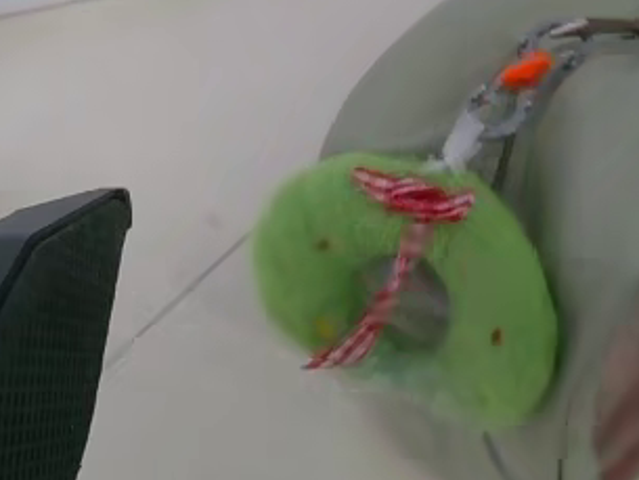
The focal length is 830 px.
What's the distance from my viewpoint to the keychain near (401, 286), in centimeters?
Roughly 16.8 centimeters.
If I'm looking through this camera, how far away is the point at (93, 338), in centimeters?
It's 9.1 centimeters away.
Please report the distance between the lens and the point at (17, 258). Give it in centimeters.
Approximately 7.5 centimeters.
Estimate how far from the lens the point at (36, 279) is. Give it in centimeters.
Somewhere near 7.6 centimeters.
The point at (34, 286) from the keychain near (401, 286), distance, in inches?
About 4.0 inches, straight-line.
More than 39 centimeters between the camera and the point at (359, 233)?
No
